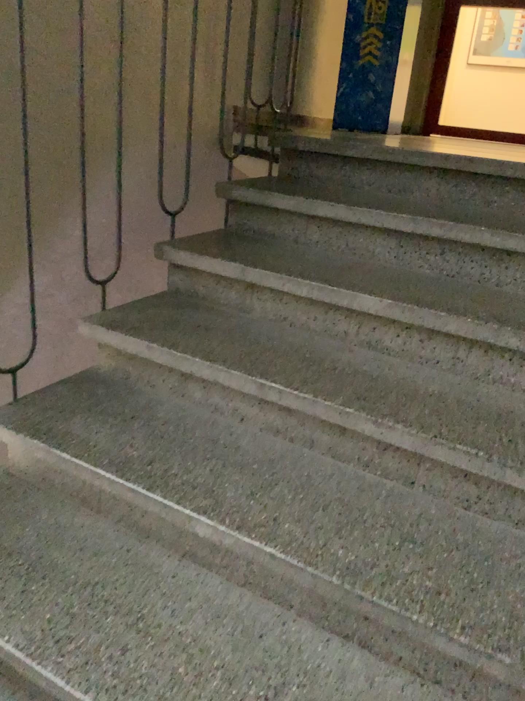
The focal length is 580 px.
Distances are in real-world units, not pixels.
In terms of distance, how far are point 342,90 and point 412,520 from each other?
309 cm

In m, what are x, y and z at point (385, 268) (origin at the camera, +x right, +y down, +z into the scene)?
(0.36, -0.22, 1.69)

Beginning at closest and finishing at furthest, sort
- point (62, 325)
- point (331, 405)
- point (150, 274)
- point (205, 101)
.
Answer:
point (331, 405)
point (62, 325)
point (150, 274)
point (205, 101)

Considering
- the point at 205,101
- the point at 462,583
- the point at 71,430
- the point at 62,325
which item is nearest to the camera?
the point at 462,583

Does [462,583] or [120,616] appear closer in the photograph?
[462,583]

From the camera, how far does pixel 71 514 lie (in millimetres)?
1322

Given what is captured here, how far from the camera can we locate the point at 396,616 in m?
0.96

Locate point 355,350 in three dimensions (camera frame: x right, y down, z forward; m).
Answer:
(0.25, 0.02, 1.53)

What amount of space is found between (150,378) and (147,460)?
33cm

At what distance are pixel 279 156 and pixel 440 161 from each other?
0.59m

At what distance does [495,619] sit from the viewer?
0.95m

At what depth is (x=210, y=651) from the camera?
3.40 ft

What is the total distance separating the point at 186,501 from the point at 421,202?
48.8 inches

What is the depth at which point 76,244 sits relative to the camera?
2010 mm

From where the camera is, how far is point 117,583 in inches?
45.6

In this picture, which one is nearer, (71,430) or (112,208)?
(71,430)

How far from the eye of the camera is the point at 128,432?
4.49ft

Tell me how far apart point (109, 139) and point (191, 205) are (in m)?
0.71

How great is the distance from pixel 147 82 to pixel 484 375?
5.30 feet

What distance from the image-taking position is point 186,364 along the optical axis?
1.44 meters

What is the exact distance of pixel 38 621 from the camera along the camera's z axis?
41.7 inches

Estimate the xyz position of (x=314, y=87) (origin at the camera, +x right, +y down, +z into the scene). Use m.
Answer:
(0.34, -1.65, 3.78)

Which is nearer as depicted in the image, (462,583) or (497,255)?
(462,583)
